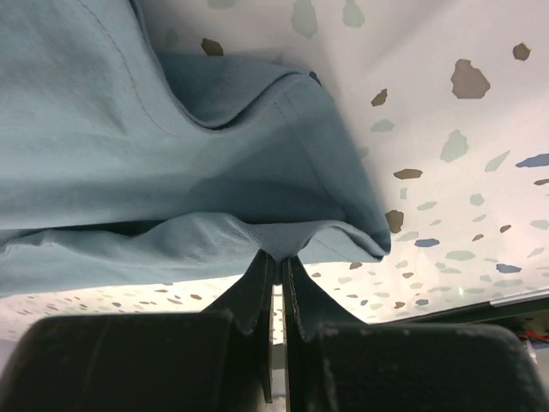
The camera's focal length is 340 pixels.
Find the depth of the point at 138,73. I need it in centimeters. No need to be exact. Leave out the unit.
11
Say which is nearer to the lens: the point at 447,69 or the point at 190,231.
point at 447,69
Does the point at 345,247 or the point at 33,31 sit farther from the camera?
point at 345,247
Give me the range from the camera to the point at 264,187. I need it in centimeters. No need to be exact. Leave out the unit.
19
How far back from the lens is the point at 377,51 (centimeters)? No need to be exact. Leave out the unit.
12
